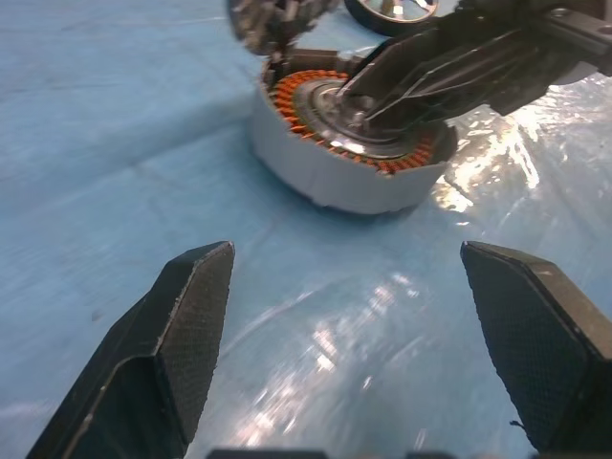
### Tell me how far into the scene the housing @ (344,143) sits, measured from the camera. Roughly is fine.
Somewhere near 15 cm.

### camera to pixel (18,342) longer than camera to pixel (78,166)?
No

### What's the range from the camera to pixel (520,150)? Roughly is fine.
Somewhere near 26 cm.

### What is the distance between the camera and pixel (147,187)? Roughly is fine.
Looks like 15 cm.

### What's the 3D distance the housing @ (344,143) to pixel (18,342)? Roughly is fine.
That's roughly 12 cm.

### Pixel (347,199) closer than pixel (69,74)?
Yes

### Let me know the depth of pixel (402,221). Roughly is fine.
About 17 cm.

